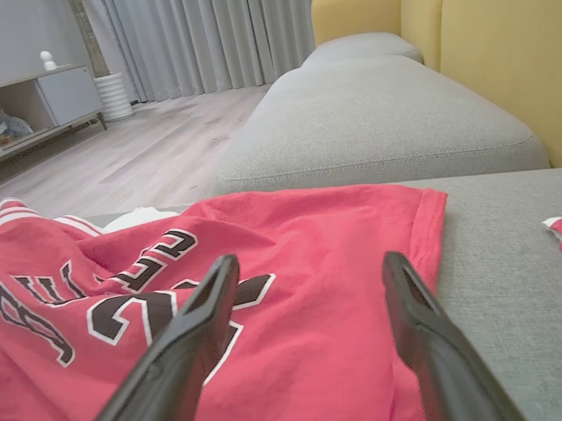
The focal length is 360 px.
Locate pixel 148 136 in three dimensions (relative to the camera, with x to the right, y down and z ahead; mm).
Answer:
(-892, -495, 2511)

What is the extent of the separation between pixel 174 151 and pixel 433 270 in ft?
6.534

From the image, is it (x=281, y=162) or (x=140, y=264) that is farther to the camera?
(x=281, y=162)

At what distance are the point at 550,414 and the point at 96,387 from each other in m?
0.217

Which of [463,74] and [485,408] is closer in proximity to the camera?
[485,408]

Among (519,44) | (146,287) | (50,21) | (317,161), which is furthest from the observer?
(50,21)

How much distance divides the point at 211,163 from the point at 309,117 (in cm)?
112.3

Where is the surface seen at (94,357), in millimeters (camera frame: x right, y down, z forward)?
(-100, 79, 192)

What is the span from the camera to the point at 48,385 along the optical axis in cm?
18.6

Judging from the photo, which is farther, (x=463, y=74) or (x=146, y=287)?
(x=463, y=74)

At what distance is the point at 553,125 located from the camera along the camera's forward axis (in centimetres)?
54.8

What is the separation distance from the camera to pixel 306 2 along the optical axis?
10.777ft

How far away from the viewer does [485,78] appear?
868 mm

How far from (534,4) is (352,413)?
2.490ft

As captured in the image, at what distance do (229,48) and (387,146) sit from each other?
3.406 meters

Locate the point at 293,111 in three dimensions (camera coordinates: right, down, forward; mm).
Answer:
(30, -213, 787)

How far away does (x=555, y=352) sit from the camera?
15.9 centimetres

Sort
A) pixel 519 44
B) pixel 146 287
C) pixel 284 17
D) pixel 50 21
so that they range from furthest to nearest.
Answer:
pixel 284 17 > pixel 50 21 > pixel 519 44 > pixel 146 287

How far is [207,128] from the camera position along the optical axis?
7.918 ft

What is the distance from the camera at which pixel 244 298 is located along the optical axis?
212 millimetres

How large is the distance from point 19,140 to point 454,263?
2805 mm

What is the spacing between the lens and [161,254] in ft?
0.829

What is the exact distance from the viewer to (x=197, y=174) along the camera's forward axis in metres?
1.656
